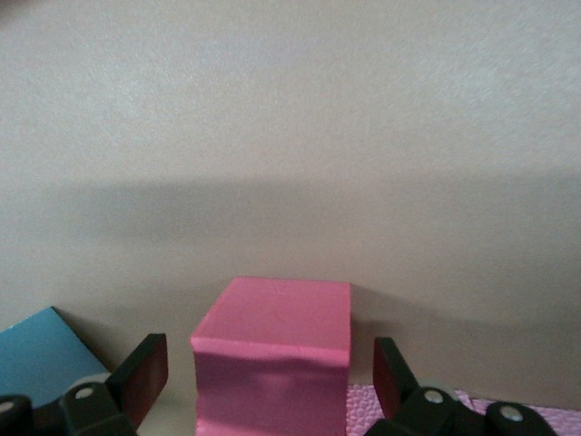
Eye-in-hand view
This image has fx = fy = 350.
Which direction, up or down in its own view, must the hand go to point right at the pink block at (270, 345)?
up
